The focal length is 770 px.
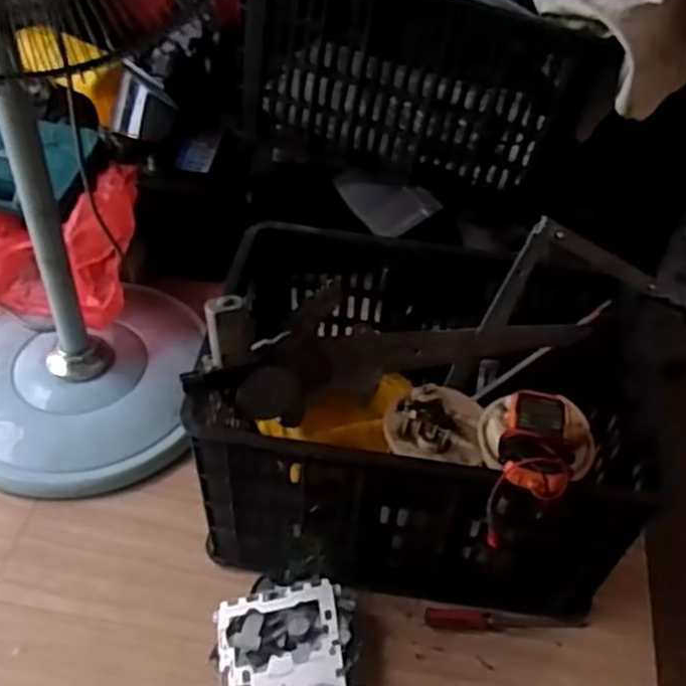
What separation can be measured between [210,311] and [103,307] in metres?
0.433

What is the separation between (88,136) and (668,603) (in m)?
1.121

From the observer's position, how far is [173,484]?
3.437 feet

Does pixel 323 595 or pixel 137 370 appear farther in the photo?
pixel 137 370

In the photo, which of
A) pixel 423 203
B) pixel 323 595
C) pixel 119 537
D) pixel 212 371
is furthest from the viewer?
pixel 423 203

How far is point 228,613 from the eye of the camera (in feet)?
2.877

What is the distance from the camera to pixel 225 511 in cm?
87.5

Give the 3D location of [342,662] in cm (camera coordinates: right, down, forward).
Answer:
(-0.1, 34.8, 82.3)

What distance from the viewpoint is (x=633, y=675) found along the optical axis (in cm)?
90.1

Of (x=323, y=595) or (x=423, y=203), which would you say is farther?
(x=423, y=203)

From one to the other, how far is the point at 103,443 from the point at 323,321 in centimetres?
42.9

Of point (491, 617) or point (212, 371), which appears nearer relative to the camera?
point (212, 371)

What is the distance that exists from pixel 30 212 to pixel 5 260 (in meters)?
0.308

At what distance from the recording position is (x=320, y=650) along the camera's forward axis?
0.843 metres

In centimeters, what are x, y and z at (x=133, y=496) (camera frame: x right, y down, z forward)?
(-28.2, 20.7, 102.9)

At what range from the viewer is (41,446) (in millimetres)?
1048

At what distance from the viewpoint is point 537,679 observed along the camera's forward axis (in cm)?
89.3

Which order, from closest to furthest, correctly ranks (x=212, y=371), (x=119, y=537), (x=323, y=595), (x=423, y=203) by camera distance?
(x=212, y=371) < (x=323, y=595) < (x=119, y=537) < (x=423, y=203)

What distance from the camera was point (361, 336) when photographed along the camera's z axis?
833mm

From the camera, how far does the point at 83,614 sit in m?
0.920

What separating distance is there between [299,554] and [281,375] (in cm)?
21.8

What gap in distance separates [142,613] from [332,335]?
425mm

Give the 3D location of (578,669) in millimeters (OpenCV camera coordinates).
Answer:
(284, 393, 905)
